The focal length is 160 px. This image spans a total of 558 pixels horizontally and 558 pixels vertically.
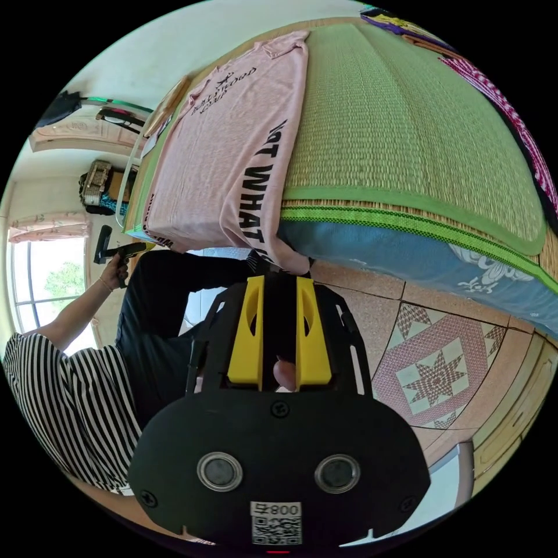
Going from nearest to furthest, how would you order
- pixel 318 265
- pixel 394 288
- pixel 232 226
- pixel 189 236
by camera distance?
pixel 232 226
pixel 189 236
pixel 394 288
pixel 318 265

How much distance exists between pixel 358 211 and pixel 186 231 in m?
0.34

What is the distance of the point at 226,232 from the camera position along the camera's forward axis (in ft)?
0.77

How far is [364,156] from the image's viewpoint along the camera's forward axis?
0.387ft

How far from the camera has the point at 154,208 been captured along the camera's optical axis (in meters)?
0.40

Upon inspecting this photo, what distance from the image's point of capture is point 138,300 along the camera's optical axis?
445mm

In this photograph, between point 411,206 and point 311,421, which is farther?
point 411,206

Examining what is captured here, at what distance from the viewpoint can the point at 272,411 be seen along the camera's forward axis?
44mm

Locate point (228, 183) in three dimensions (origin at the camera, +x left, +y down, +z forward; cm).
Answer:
(7.9, -14.8, 20.7)

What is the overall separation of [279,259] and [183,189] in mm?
295

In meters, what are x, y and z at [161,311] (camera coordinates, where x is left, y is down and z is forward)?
(0.440, 0.101, 0.497)

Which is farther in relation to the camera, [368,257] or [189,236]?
[189,236]

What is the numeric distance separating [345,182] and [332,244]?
0.228 feet

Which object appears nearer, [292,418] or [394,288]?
[292,418]

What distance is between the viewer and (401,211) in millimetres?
109

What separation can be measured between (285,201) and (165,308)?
59.0 cm

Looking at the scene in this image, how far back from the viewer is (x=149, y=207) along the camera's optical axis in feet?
1.43

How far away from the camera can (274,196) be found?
15.8 cm

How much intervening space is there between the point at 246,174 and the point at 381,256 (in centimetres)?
18.8

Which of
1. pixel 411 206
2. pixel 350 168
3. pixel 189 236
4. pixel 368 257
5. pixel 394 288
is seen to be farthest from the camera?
pixel 394 288

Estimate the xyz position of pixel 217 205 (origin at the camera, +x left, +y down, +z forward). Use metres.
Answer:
(0.096, -0.118, 0.219)

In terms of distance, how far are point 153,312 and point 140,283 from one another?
12.6cm

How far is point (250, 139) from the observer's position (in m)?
0.19
